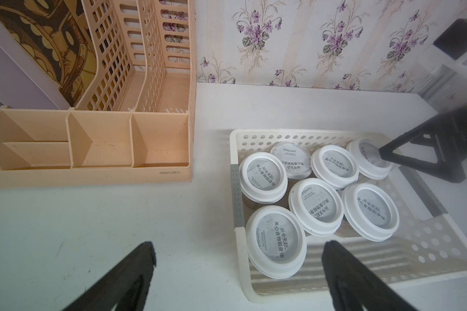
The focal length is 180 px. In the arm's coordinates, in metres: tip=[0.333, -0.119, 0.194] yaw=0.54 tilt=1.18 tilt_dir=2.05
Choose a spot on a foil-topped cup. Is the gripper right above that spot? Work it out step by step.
Foil-topped cup: pixel (290, 159)
Going straight down, the gripper lands at: (219, 286)
Gap right in the image ≈ 0.103 m
Gap up in the image ≈ 0.158 m
Image right, in the arm's axes = (cos(yaw), sin(yaw)) = (cos(0.54), sin(0.54)) = (0.858, 0.514)
Image up, in the arm's axes = (-sin(yaw), cos(yaw)) = (-0.514, 0.858)
Move = gap right · image right + gap up · image up = 0.103 · (0.858, 0.514) + 0.158 · (-0.514, 0.858) = (0.007, 0.189) m
New position = tip + move = (0.333, -0.119) + (0.007, 0.189) = (0.340, 0.070) m
Distance to move = √(0.007² + 0.189²) = 0.189 m
Lined up (within 0.02 m)? 0.189 ≥ 0.02, so no
